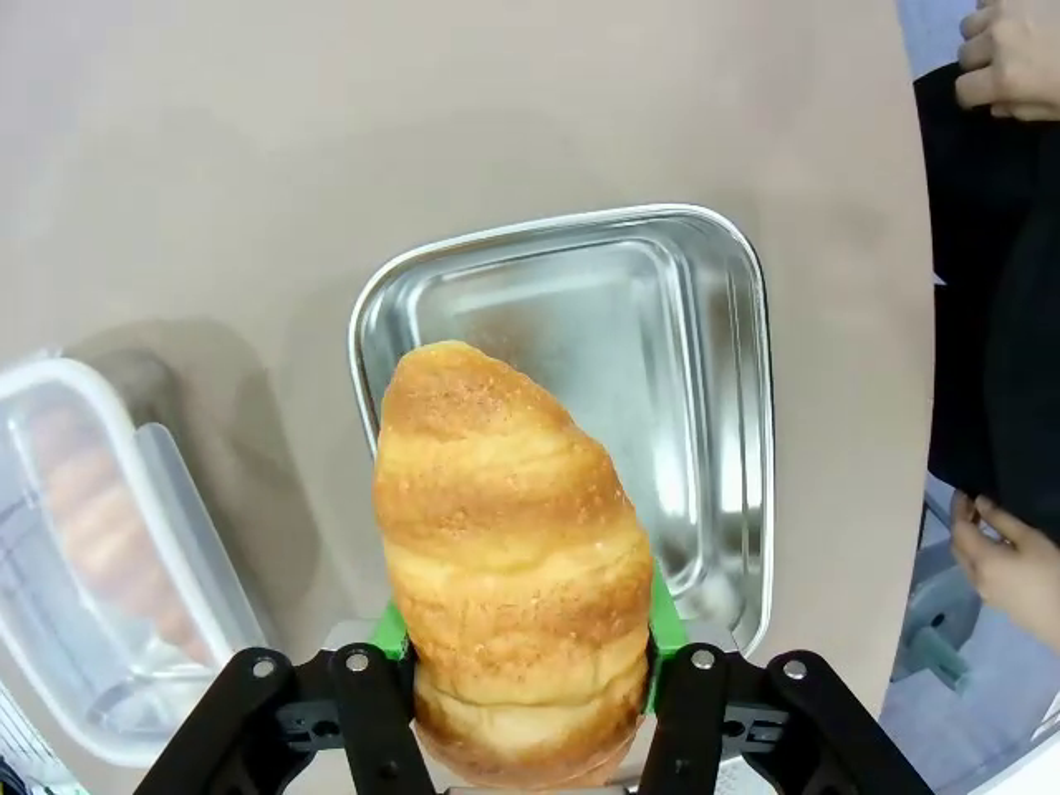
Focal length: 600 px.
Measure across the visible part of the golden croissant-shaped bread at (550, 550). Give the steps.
Actual size ≈ 4.9 cm
Edge pixels: (393, 608), (636, 519)
Apparent size = √((636 - 393)² + (608 - 519)²) = 259 px
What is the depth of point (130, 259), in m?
0.204
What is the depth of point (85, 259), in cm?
20.1
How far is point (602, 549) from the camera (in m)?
0.103
